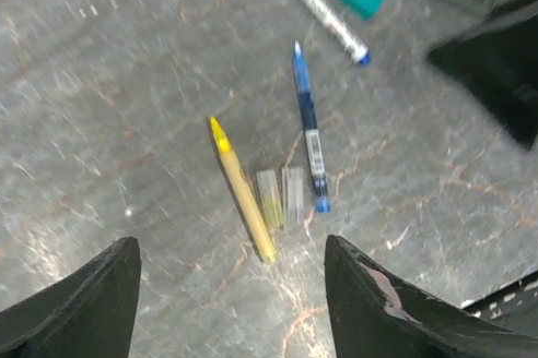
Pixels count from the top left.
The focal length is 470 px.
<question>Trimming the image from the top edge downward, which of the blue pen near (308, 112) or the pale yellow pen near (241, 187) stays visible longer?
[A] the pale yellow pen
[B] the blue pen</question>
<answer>[A]</answer>
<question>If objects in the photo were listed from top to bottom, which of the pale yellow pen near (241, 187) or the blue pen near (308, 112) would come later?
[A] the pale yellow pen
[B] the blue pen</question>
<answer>[A]</answer>
